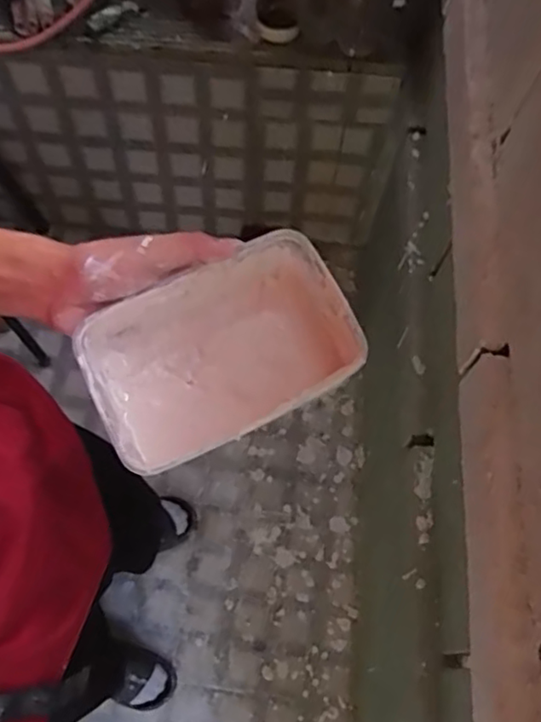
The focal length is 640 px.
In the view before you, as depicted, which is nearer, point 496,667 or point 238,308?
point 238,308

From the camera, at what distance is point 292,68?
133.9cm

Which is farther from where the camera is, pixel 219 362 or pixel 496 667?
pixel 496 667

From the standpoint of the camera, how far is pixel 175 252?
1.386ft

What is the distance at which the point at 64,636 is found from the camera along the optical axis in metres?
0.448

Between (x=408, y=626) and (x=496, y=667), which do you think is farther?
(x=408, y=626)

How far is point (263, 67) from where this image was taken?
134.5 cm

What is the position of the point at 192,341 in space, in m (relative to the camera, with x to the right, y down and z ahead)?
(-0.055, -0.006, 0.450)

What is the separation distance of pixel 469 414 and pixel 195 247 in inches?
18.02

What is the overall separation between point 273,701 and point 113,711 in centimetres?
35.0

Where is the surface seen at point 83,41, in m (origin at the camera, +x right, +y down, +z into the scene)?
(-0.355, -0.572, 1.320)

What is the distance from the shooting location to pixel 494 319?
787mm

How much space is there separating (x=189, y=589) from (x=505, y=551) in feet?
3.015

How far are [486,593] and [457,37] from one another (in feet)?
2.576

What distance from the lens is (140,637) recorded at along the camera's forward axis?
4.367 feet

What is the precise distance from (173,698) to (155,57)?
129.9 cm

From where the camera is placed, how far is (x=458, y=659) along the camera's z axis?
0.823 metres

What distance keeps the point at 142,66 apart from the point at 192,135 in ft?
0.610

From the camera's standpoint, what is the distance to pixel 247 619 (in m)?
1.357

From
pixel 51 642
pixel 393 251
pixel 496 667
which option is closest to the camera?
pixel 51 642

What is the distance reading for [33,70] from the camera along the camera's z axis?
4.421 feet

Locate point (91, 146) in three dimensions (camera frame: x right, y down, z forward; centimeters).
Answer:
(-40.1, -44.7, 151.7)

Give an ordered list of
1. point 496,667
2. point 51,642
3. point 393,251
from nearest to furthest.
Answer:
point 51,642 → point 496,667 → point 393,251
